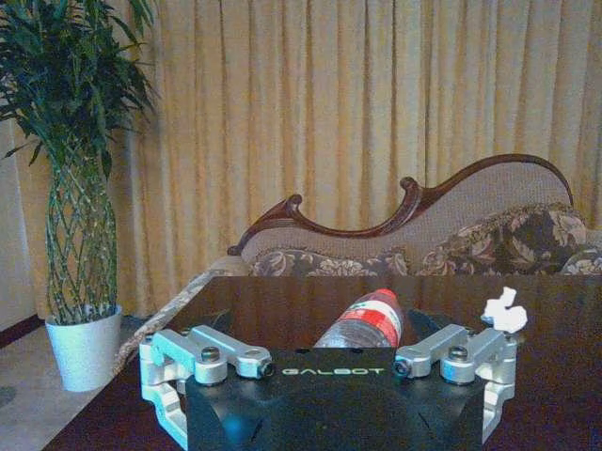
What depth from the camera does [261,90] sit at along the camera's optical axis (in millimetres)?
2273

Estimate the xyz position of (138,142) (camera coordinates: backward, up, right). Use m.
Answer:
(-2.322, 0.550, -1.032)

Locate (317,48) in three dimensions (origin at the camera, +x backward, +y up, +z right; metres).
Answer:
(-2.226, 1.096, 0.090)

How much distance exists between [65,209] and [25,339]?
3.850 ft

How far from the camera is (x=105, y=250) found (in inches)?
70.63

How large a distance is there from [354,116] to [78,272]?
5.674 ft

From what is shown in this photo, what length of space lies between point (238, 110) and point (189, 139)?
360 millimetres

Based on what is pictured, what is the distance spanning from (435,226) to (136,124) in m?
1.87

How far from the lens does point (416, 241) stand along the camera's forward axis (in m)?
1.78

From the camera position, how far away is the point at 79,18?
5.524ft

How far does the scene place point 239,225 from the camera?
7.924ft

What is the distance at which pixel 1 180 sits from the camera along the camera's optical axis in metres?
2.24

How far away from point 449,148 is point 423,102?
0.34 meters

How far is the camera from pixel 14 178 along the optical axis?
7.636 ft

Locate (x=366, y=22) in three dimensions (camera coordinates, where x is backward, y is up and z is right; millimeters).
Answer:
(-2199, 1242, 382)

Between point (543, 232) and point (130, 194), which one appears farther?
point (130, 194)

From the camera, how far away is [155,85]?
7.455 ft

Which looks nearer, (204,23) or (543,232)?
(543,232)

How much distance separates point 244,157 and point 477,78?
1.52m

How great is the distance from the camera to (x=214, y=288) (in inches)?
24.70

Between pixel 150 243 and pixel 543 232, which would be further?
pixel 150 243
